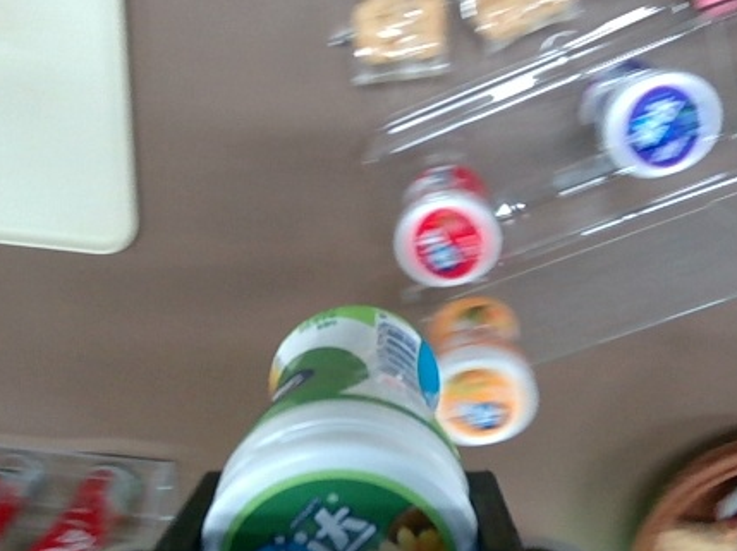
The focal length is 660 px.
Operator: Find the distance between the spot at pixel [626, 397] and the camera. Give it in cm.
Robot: 59.9cm.
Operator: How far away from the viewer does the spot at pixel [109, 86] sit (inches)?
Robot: 21.1in.
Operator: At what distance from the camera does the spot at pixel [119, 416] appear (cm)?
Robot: 66.3cm.
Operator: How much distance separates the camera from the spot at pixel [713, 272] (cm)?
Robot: 53.9cm.
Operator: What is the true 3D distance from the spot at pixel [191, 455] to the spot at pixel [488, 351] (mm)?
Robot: 429mm.
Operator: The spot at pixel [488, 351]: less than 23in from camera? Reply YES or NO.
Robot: YES.
